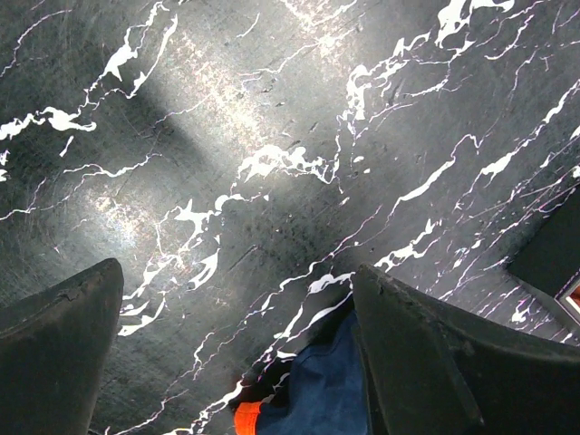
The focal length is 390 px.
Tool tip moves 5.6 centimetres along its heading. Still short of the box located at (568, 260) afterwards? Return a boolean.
true
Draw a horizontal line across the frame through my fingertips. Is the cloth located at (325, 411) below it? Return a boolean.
true
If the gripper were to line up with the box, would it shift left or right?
right
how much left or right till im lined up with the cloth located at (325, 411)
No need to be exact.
right: 7 centimetres
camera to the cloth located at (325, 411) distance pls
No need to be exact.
30 centimetres
